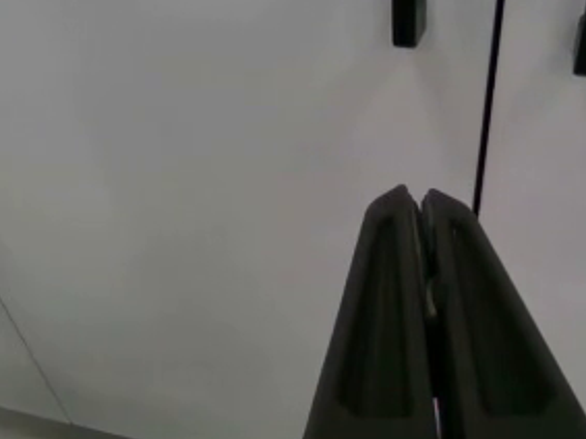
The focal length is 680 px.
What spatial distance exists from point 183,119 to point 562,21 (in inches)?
8.35

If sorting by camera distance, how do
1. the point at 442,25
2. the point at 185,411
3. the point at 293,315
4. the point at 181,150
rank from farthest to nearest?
the point at 185,411, the point at 293,315, the point at 181,150, the point at 442,25

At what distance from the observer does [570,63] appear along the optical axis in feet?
0.95

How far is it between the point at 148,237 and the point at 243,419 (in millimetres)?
214

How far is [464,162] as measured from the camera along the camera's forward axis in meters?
0.34

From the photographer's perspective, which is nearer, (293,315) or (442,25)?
(442,25)

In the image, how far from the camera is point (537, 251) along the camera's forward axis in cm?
36.5

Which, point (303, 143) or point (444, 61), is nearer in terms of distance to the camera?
point (444, 61)

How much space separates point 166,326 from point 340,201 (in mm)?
217

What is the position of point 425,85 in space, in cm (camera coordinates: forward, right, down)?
(32.4, 6.5, -6.5)

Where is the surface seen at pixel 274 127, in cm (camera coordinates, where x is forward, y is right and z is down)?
(37.5, -0.9, -5.0)

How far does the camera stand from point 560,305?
386 millimetres

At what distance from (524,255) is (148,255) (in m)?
0.26

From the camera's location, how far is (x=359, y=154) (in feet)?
1.20

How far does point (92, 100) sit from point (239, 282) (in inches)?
5.98

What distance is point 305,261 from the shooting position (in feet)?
1.44

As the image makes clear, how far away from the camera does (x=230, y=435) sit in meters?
0.63

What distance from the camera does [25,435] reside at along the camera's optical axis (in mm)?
840

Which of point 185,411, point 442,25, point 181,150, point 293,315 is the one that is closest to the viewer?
point 442,25

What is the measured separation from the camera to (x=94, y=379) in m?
0.65

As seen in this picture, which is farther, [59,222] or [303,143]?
[59,222]

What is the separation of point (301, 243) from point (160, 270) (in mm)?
123

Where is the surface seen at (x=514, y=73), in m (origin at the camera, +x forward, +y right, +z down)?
(0.304, 0.102, -0.067)
